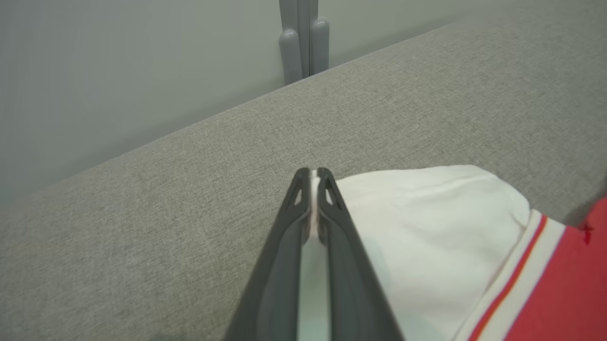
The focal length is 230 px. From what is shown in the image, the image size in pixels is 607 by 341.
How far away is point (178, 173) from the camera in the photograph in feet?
0.522

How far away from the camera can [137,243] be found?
0.441 feet

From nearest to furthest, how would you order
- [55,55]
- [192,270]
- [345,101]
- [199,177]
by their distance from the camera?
[192,270], [199,177], [345,101], [55,55]

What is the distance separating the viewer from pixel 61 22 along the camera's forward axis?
0.244m

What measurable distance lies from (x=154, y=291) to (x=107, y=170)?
0.103 meters

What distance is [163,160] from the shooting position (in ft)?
0.548

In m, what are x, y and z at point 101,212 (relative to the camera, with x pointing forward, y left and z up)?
(0.146, 0.133, -0.032)

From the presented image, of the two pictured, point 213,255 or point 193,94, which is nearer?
point 213,255

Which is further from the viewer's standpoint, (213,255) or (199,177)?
(199,177)

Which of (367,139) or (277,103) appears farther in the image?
(277,103)

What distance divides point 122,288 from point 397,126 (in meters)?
0.200

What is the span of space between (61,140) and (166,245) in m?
0.341

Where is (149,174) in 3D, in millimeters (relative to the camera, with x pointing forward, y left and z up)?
(161, 109, -8)

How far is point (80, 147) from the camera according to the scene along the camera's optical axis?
32.9 cm

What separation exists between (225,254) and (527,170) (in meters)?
0.197

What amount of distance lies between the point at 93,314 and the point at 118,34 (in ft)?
0.987

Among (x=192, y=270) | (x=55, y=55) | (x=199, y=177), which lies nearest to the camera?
(x=192, y=270)

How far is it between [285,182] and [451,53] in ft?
0.672

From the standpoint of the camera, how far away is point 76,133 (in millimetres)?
322

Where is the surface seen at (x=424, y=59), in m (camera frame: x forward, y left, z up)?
(0.213, -0.113, 0.098)

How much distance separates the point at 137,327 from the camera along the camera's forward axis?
11.2cm

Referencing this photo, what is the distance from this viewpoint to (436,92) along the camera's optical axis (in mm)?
187

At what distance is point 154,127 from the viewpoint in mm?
366
